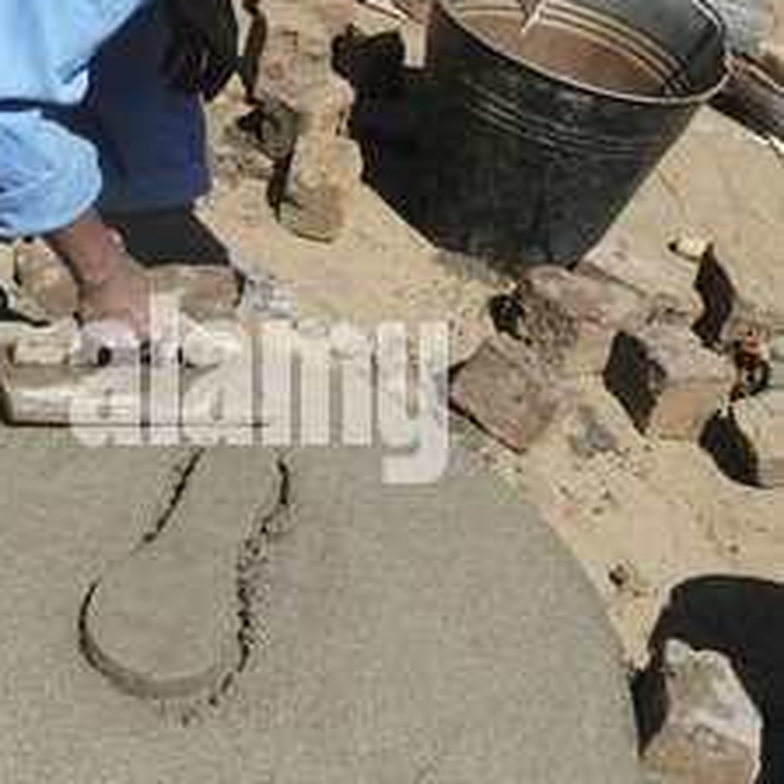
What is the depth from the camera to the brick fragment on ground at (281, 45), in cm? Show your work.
Edges: (258, 1), (258, 103)
Actual size across the view ≈ 25.4 cm
Size in the image = 103 − 1 = 102 px
Focal length ≈ 1470 px
Depth = focal length × actual size / size in the image = 1470 × 25.4 / 102 = 366.1 cm
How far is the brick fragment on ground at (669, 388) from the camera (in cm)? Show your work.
Edges: (603, 381), (734, 381)
Actual size across the view ≈ 28.0 cm
Size in the image = 734 − 603 = 131 px
Depth = focal length × actual size / size in the image = 1470 × 28.0 / 131 = 314.2 cm
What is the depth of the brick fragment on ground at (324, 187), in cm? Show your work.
Edges: (336, 134), (304, 239)
Actual size across the view ≈ 25.1 cm
Size in the image = √((336 − 304)² + (239 − 134)²) = 110 px
Depth = focal length × actual size / size in the image = 1470 × 25.1 / 110 = 335.4 cm
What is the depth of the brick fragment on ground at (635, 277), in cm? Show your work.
Edges: (593, 248), (697, 319)
Actual size across the view ≈ 29.6 cm
Size in the image = √((697 − 593)² + (319 − 248)²) = 126 px
Depth = focal length × actual size / size in the image = 1470 × 29.6 / 126 = 345.3 cm
